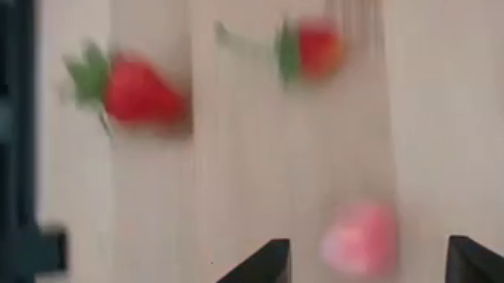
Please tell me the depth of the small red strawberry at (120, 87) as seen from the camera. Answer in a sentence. From the viewpoint of this photo, the small red strawberry at (120, 87) is 22.7 cm away.
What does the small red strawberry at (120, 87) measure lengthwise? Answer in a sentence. The estimate for the length of the small red strawberry at (120, 87) is 5.5 cm.
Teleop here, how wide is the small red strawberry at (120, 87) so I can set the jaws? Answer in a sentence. Edge to edge, the small red strawberry at (120, 87) spans 3.0 cm.
